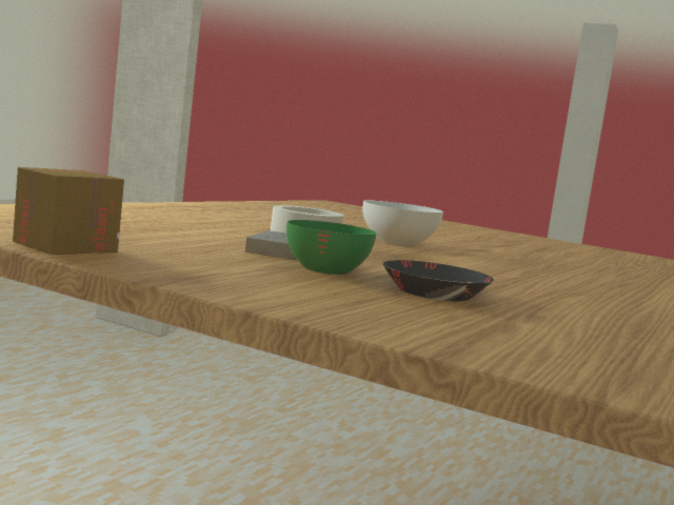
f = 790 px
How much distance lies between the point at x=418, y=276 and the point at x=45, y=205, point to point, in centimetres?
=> 38.5
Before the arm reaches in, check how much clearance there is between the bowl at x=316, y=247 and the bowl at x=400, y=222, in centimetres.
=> 23.8
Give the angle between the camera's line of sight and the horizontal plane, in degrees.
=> 8
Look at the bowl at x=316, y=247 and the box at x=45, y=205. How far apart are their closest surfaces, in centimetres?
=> 18.3
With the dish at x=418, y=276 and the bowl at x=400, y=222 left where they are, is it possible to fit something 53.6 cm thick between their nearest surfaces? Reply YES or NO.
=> NO.
